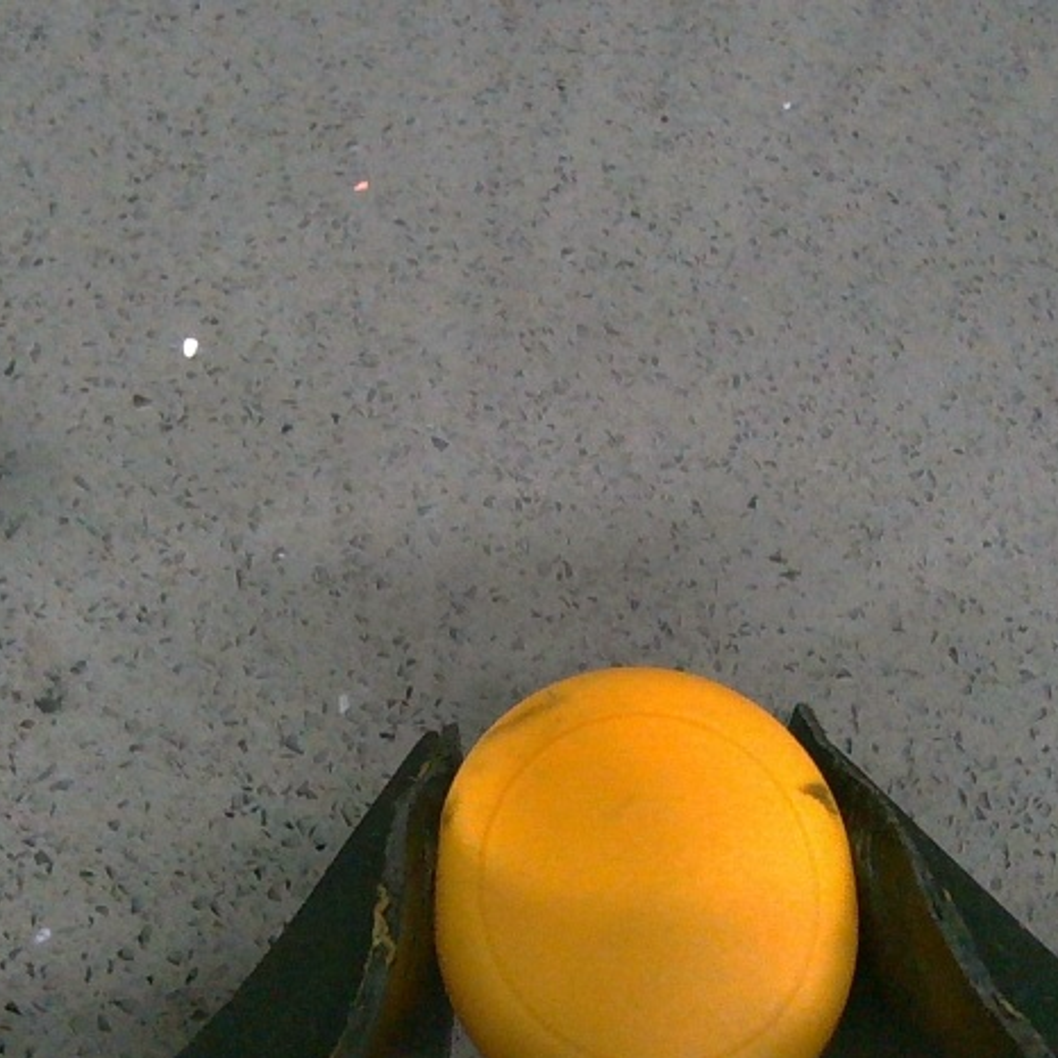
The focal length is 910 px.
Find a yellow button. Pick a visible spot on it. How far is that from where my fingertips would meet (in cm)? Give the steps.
Where the fingertips would meet: at (603, 749), depth ≈ 10.2 cm
Yellow button: at (648, 907), depth ≈ 7.4 cm
Forward = object depth - fingertip depth = 7.4 - 10.2 = -2.8 cm
Right of the fingertips ≈ 0.1 cm
Down from the fingertips ≈ 0.7 cm
Total distance = sqrt(forward^2 + right^2 + down^2) = sqrt((-2.8)^2 + 0.1^2 + 0.7^2) = 2.9 cm
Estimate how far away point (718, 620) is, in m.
0.185
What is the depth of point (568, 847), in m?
0.076
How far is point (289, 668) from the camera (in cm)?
17.0
